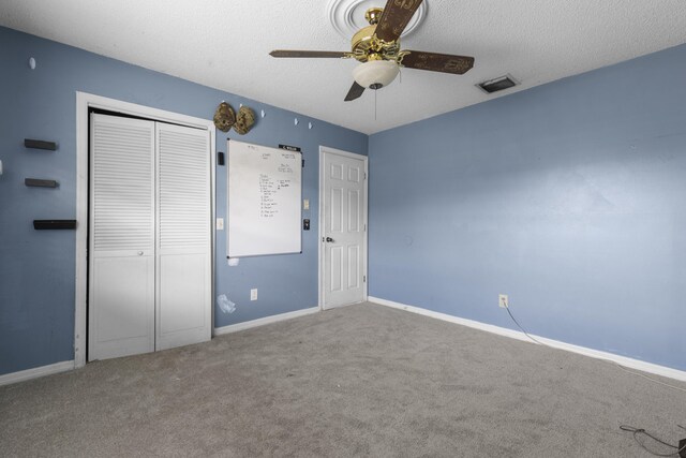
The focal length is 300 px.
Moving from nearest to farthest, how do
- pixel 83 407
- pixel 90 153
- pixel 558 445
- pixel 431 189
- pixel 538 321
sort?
pixel 558 445 < pixel 83 407 < pixel 90 153 < pixel 538 321 < pixel 431 189

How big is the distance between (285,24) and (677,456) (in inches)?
131

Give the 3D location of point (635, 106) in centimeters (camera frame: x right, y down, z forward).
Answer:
(242, -101, 246)

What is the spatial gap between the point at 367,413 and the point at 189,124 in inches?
114

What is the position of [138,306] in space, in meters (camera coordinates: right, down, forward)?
(-1.78, 0.67, 2.59)

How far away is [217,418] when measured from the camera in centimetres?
175

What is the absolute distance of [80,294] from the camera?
2350mm

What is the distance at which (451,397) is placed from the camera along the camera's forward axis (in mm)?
1985

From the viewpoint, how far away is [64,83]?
230 centimetres

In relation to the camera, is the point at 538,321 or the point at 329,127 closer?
the point at 538,321

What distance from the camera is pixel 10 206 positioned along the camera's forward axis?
83.4 inches

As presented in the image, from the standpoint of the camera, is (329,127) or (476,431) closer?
(476,431)

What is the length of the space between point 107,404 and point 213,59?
2637 mm

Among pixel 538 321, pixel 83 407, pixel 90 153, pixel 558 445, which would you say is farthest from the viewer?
pixel 538 321

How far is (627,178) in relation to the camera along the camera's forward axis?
8.17ft

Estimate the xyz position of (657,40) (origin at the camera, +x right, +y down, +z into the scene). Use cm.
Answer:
(234, -140, 221)

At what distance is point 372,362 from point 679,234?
102 inches

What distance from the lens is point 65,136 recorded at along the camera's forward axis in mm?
2295

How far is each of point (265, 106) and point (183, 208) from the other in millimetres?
1473

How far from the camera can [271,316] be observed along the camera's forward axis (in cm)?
346

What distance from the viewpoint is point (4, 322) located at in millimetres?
2107

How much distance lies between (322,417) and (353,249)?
2773mm

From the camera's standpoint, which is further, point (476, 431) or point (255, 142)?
point (255, 142)
